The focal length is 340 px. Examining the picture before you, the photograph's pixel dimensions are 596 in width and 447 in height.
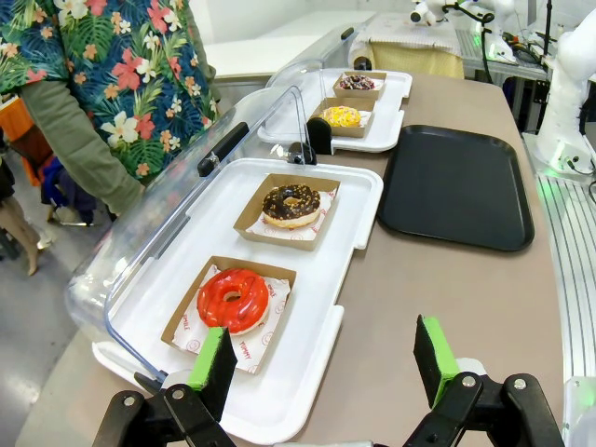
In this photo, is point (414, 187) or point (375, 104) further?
point (375, 104)

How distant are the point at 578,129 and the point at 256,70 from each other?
1.126m

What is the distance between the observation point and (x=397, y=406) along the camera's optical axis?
1.063 feet

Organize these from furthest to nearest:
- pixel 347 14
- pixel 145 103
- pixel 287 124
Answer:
pixel 347 14 → pixel 287 124 → pixel 145 103

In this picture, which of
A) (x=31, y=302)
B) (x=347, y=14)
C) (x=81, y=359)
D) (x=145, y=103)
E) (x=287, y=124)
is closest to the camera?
(x=145, y=103)

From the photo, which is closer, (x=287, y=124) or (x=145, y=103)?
(x=145, y=103)

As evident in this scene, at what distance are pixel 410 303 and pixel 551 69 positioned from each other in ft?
6.921

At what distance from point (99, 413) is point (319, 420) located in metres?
0.289

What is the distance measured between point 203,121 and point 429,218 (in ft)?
1.692

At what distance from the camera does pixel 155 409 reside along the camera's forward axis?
95 mm

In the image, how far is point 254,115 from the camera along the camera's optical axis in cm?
41.6

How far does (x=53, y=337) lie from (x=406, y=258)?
193.1 cm

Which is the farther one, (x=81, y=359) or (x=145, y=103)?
(x=81, y=359)

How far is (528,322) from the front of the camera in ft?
1.189

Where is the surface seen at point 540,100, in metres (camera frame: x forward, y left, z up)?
(1.571, -1.439, 0.860)

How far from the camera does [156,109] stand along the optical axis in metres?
0.584

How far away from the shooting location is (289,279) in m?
0.432

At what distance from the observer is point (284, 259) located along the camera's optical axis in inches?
19.10

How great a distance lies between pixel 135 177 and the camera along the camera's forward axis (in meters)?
0.595

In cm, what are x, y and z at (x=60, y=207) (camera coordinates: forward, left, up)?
(214.1, 190.3, 26.4)

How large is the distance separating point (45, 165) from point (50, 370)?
170.6 centimetres

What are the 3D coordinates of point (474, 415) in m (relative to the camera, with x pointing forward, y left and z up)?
(0.090, -0.055, -0.057)

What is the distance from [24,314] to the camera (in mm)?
1610
